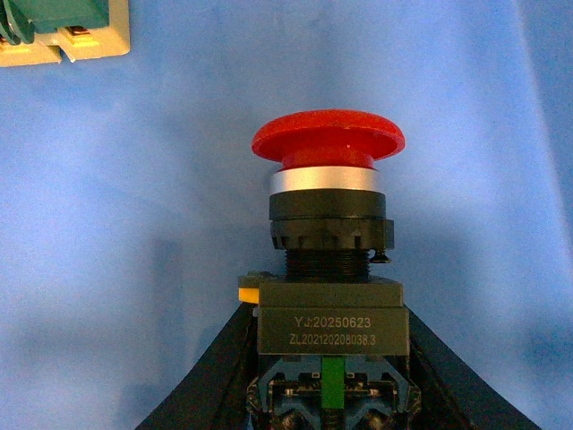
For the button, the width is 1.2cm.
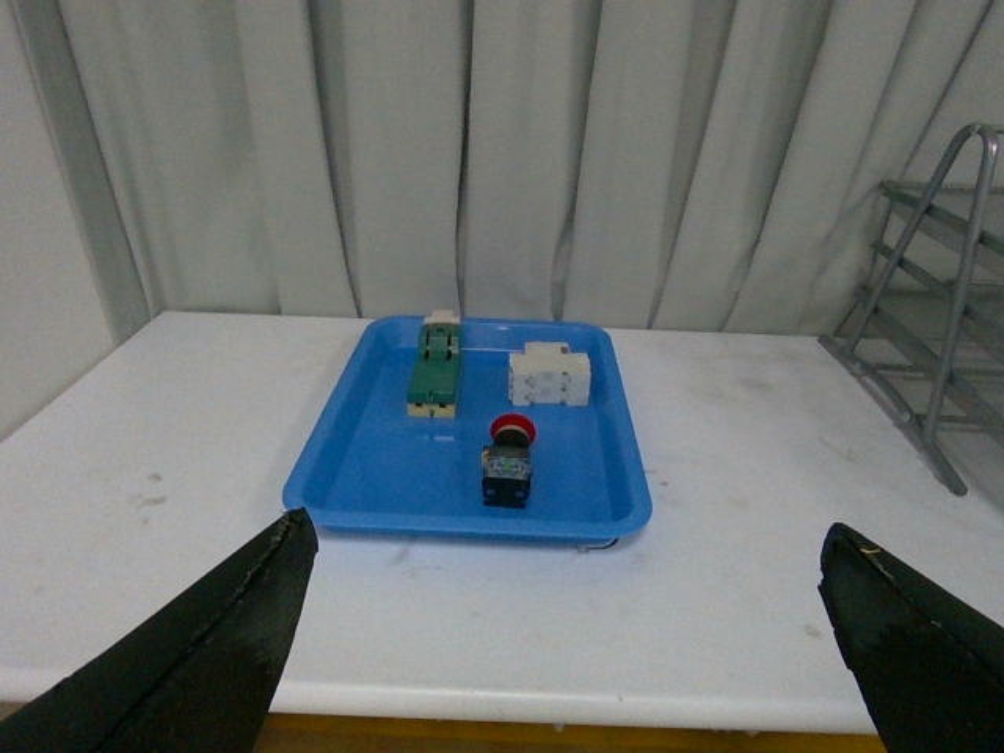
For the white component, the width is 7.7cm.
